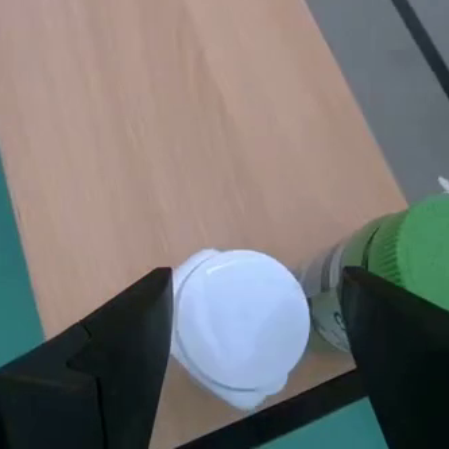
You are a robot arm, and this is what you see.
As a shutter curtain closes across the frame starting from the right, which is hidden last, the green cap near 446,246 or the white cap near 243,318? the white cap
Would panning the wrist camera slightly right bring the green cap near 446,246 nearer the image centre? yes
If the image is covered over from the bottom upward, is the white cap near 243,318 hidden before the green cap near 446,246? yes
